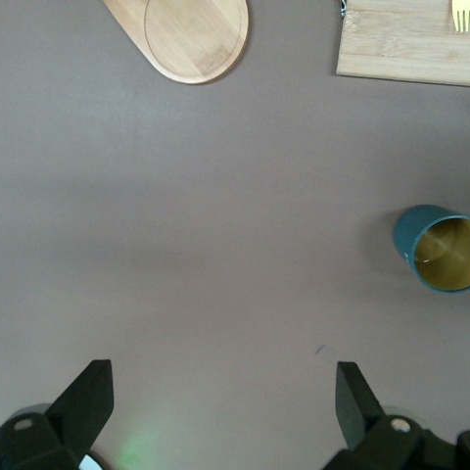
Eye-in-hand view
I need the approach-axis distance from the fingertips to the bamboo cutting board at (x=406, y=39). Around 277 millimeters.
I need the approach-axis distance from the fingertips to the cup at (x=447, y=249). Around 297 millimeters.
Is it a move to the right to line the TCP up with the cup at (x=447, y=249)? Yes.
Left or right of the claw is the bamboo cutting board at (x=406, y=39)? Right.
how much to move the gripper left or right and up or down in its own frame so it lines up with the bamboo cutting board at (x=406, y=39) Right by 186 millimeters and up by 260 millimeters.
